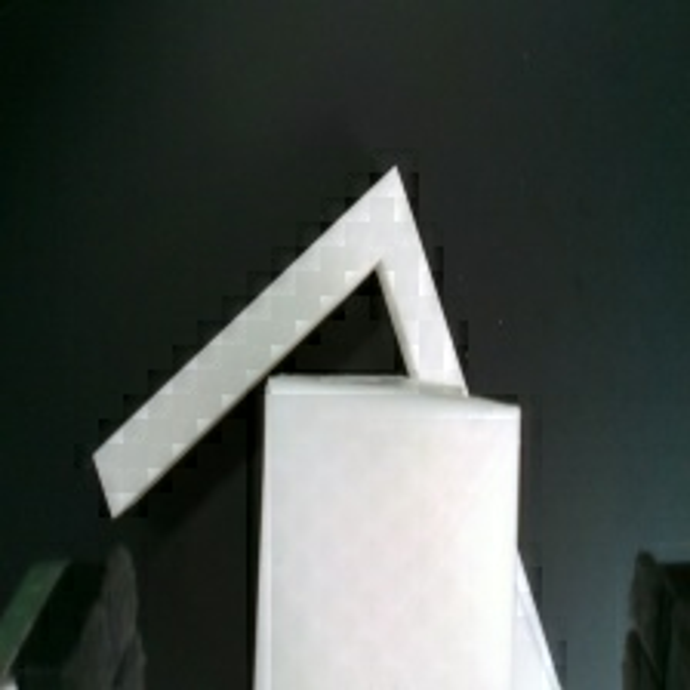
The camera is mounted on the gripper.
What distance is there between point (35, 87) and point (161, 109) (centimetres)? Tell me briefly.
approx 6.9 cm

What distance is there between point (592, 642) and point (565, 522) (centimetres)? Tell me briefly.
approx 4.1 cm

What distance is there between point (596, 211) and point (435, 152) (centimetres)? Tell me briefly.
approx 9.5 cm

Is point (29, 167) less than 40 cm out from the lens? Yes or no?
Yes.

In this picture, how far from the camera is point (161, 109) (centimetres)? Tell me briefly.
27.3 cm or so.

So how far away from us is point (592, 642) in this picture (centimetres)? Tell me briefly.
Around 27.7 cm.

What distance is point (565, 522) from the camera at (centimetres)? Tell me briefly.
Maybe 27.8 cm.

